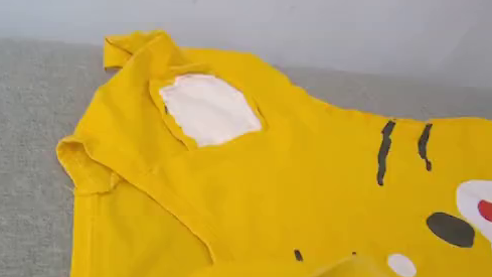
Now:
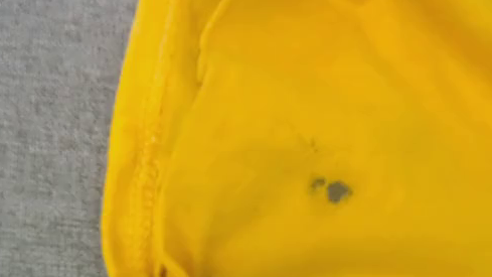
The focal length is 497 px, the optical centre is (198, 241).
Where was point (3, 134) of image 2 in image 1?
out of view
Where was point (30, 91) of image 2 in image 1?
out of view
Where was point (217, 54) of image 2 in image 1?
out of view
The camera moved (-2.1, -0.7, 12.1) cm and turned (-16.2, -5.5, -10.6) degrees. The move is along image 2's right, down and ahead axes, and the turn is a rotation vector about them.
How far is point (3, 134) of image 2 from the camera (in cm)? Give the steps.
Match in image 1: out of view, so can't triangulate
Depth: about 10.3 cm
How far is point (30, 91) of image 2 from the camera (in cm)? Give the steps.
Match in image 1: out of view, so can't triangulate
Depth: about 10.7 cm
